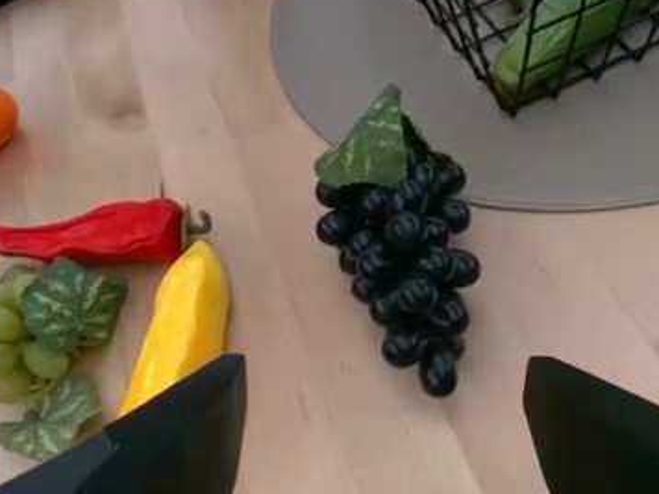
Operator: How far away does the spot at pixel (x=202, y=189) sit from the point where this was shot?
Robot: I'd say 364 mm.
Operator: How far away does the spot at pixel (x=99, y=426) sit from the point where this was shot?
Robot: I'd say 297 mm.
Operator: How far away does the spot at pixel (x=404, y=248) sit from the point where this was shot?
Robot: I'd say 248 mm.
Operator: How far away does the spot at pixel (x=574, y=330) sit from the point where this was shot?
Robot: I'd say 266 mm.
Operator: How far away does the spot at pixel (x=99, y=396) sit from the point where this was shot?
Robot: I'd say 305 mm.
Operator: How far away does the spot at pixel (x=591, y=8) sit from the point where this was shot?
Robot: I'd say 311 mm.
